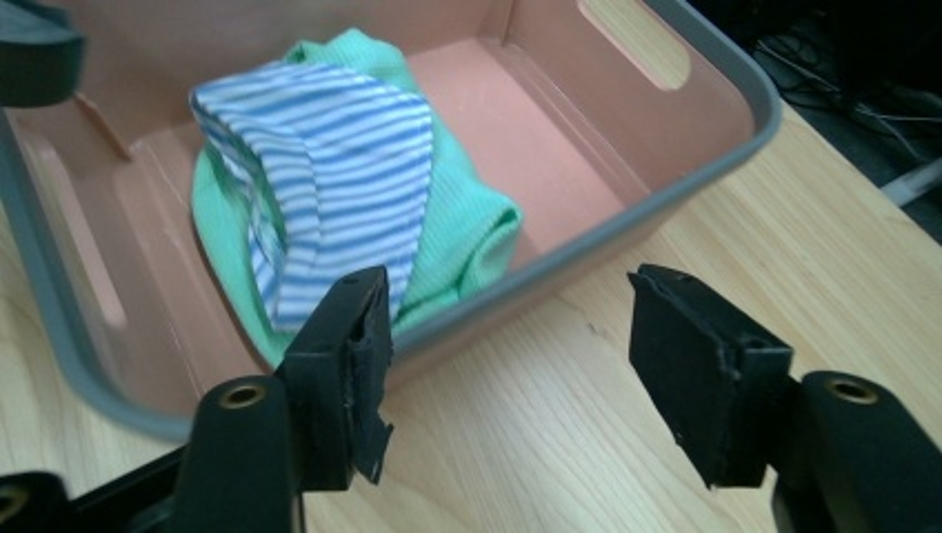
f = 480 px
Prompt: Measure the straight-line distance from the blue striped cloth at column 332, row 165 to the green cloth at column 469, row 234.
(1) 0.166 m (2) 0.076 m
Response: (2) 0.076 m

